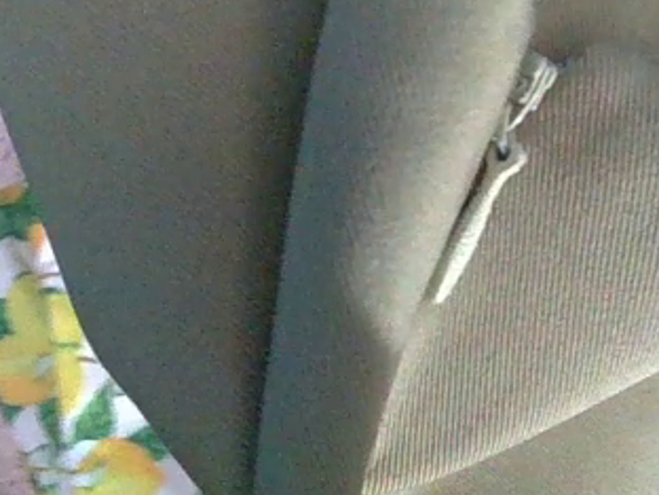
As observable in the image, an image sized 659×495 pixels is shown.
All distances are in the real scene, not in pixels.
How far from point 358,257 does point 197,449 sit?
0.025 metres

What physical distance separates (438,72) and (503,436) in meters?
0.041

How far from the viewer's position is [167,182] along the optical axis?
7.9 centimetres

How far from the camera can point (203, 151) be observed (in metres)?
0.079

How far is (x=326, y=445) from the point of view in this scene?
69mm

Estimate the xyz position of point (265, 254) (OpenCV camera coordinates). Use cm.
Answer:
(-0.6, 0.1, 7.7)

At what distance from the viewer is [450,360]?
0.289ft

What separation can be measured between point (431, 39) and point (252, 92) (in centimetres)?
2.0

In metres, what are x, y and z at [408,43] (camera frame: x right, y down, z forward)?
(0.006, -0.017, 0.068)

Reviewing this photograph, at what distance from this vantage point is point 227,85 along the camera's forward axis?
0.261 ft

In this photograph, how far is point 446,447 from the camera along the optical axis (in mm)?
89

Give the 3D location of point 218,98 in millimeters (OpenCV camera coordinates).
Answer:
(-11, -14, 79)

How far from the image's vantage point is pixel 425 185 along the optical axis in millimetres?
69

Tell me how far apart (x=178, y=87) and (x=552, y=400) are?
51 mm

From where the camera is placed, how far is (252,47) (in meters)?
0.080

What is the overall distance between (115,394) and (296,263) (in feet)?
0.580

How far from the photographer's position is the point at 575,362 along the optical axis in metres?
0.088

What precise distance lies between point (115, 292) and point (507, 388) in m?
0.042
